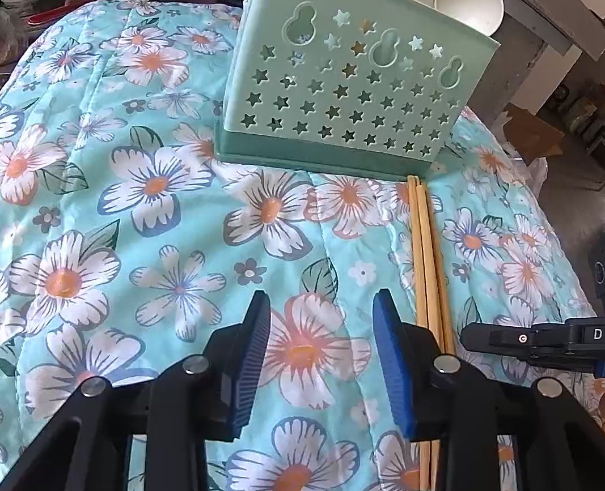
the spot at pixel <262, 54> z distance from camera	18.6cm.
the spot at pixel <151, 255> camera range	17.6cm.
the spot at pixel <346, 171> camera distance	26.5cm.
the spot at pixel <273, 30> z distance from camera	17.4cm.
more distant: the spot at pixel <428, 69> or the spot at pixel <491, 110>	The spot at pixel <491, 110>.
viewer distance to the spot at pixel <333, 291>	20.6cm.
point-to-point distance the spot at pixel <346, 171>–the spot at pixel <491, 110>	53.6cm.
